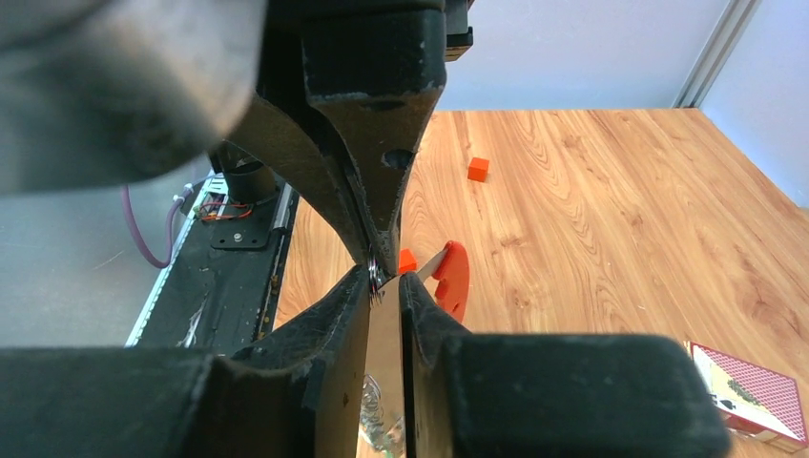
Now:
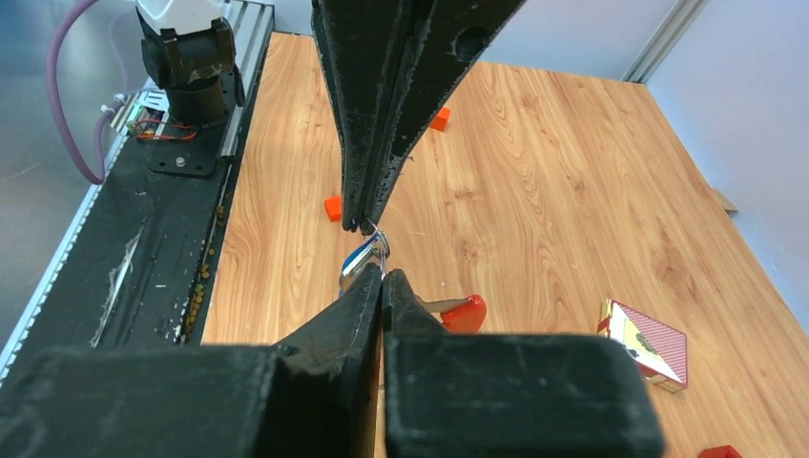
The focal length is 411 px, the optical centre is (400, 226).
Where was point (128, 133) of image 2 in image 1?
[194, 216]
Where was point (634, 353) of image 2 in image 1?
[729, 404]
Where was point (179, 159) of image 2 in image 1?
[237, 235]
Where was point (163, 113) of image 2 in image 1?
[224, 195]
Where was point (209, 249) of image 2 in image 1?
[264, 317]
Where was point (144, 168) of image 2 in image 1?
[207, 246]
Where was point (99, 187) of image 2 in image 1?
[169, 268]
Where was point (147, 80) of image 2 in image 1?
[210, 169]
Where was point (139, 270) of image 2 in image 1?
[202, 341]
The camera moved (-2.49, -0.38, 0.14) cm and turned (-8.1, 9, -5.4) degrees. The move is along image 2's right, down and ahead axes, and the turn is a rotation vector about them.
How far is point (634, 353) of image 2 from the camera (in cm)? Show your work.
Match in image 1: (729, 404)
Lens distortion: small
Without the rotation = (729, 404) rotated by (8.1, -9, 5.4) degrees = (609, 348)
Shift in x = 609 - 634 = -25 px
Pixels from centre = 609 - 400 = 209 px
Depth = (focal length * move right - pixels from centre * move ahead) / shift = (411 * (-2.49) - 209 * 0.14) / (-25) = (-1023.39 - 29.26) / (-25) = -1052.65 / (-25) = 42.1 cm
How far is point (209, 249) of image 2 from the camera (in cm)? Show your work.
Match in image 1: (264, 317)
Lens distortion: small
Without the rotation = (264, 317) rotated by (8.1, -9, 5.4) degrees = (186, 245)
Shift in x = 186 - 209 = -23 px
Pixels from centre = 186 - 400 = -214 px
Depth = (focal length * move right - pixels from centre * move ahead) / shift = (411 * (-2.49) - (-214) * 0.14) / (-23) = (-1023.39 - (-29.96)) / (-23) = -993.43 / (-23) = 43.2 cm
